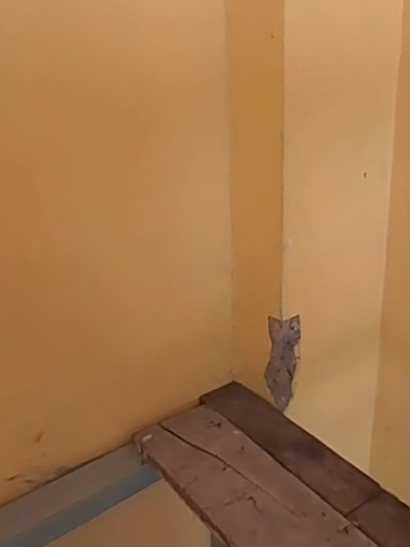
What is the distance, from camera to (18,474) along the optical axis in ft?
2.25

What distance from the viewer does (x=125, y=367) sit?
0.80 m

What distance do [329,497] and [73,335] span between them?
1.306 feet

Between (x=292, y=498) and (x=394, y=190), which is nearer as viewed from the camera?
(x=292, y=498)

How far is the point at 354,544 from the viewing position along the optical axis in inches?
22.22

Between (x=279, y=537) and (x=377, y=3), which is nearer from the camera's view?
(x=279, y=537)

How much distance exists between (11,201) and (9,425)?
0.28 meters

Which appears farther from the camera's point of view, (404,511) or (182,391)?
(182,391)

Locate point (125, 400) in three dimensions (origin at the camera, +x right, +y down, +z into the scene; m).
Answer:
(-0.112, 0.182, 0.786)

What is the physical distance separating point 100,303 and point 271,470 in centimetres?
33.3

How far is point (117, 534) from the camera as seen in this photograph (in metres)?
1.03

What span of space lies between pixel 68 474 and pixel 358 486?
1.224ft

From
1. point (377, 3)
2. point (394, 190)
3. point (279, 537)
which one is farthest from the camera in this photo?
point (394, 190)

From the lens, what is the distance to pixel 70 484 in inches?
28.51

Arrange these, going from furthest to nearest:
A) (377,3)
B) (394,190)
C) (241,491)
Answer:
(394,190) → (377,3) → (241,491)

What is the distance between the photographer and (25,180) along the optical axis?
0.72 meters

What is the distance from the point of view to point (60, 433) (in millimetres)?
722

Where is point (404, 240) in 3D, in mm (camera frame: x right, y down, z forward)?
(317, -53, 820)

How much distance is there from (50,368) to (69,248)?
0.542 ft

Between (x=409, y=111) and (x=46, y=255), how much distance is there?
0.56 m

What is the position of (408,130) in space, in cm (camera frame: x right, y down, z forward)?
(30.9, -21.7, 78.2)

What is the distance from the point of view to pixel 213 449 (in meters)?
0.71

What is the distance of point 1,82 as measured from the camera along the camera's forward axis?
2.237ft
